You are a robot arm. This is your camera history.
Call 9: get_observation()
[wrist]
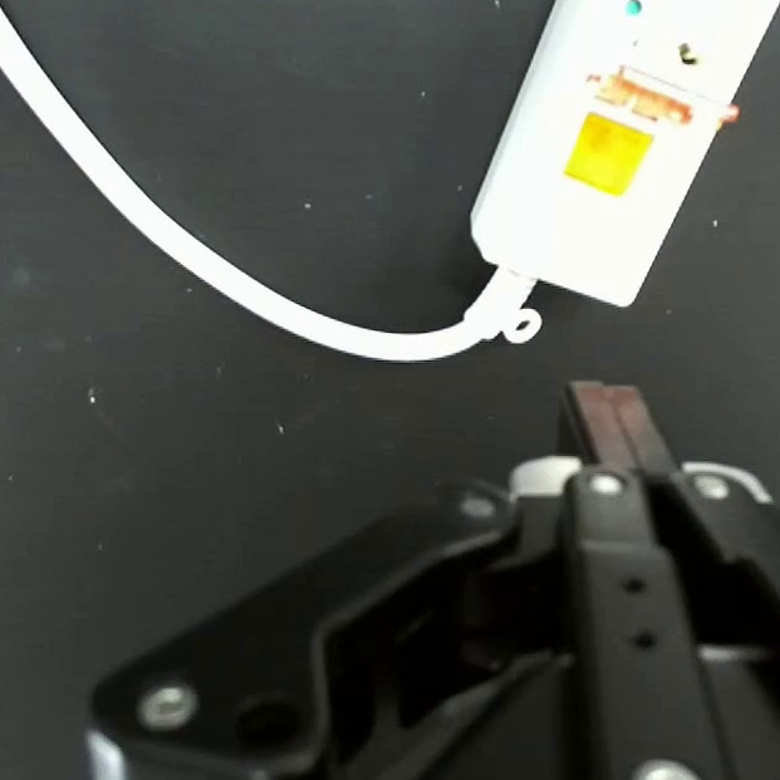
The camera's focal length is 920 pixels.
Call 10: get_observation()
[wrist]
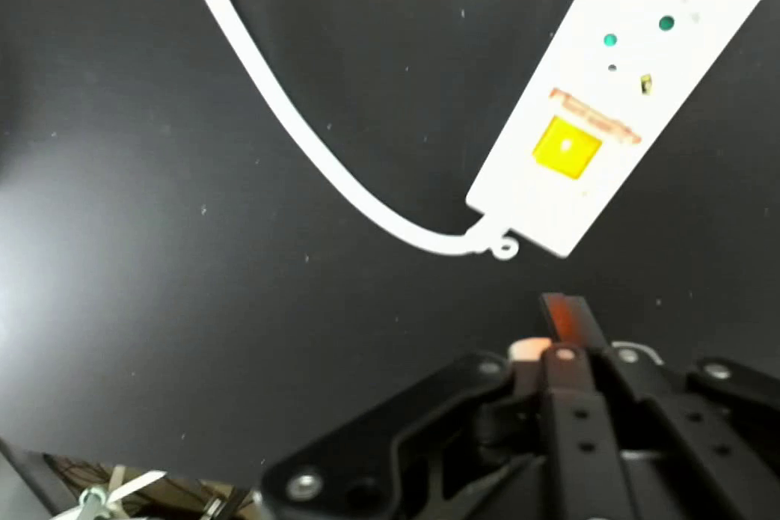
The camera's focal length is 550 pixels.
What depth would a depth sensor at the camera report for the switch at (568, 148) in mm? 222 mm
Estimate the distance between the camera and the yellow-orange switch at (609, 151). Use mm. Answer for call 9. 258 mm
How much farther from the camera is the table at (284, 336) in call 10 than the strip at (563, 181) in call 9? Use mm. 92 mm
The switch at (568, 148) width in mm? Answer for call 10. 20 mm
